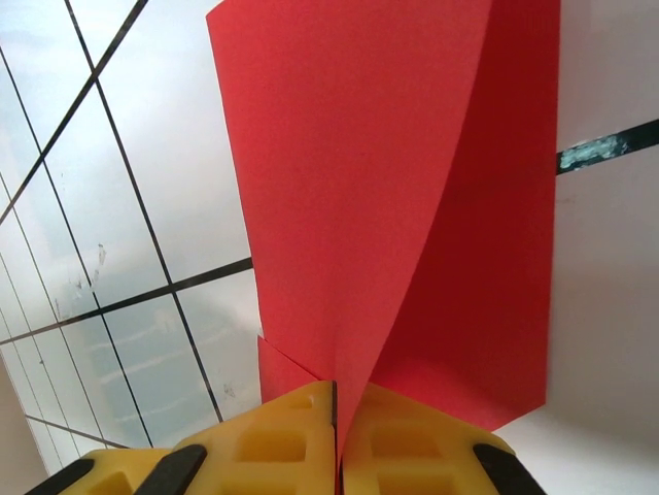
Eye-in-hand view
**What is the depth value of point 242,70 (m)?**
0.12 meters

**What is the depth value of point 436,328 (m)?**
0.09 meters

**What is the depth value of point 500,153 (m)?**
0.08 meters

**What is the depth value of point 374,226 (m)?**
0.10 meters

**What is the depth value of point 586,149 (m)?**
0.07 meters

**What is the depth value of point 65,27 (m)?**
0.18 meters

